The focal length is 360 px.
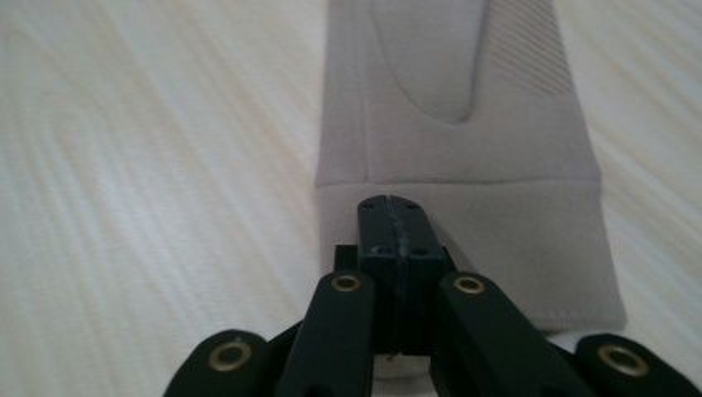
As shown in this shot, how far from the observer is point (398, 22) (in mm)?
133

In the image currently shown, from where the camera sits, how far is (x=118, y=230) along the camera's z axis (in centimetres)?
12.3

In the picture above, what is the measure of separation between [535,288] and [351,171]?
0.197 ft

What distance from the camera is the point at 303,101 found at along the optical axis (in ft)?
0.441

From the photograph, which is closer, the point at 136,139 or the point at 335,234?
the point at 335,234

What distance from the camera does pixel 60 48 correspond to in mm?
148

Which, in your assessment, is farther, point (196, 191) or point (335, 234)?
point (196, 191)

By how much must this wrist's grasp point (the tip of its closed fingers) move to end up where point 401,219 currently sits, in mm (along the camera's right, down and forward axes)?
(4, -1, -23)

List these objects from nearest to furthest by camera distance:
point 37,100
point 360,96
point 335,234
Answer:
1. point 335,234
2. point 360,96
3. point 37,100

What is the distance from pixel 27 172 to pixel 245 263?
92mm

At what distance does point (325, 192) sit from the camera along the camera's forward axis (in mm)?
106

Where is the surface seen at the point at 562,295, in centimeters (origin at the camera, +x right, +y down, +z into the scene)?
(5.5, 2.6, 9.4)

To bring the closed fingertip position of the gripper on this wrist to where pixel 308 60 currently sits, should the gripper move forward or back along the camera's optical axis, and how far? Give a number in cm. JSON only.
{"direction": "forward", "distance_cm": 2.8}

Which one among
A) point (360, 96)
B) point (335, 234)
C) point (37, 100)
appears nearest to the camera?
point (335, 234)

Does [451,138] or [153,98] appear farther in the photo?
[153,98]

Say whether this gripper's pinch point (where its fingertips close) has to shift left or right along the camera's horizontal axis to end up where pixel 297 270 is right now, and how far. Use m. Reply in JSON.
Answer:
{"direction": "left", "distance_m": 0.026}

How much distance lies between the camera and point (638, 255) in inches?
4.56

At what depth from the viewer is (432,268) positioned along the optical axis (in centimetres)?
7.4

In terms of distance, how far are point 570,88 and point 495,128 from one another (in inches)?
1.26

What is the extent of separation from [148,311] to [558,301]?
121mm

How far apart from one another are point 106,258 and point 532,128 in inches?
5.71

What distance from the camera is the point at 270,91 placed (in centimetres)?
13.6

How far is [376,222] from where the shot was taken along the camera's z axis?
0.088 meters

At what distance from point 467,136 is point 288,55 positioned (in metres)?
0.076

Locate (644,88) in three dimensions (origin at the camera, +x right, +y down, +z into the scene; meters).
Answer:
(0.109, -0.041, 0.133)

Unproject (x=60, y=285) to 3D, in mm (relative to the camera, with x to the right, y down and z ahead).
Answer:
(-96, 29, 118)

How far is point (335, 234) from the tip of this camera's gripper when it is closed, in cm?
1.9
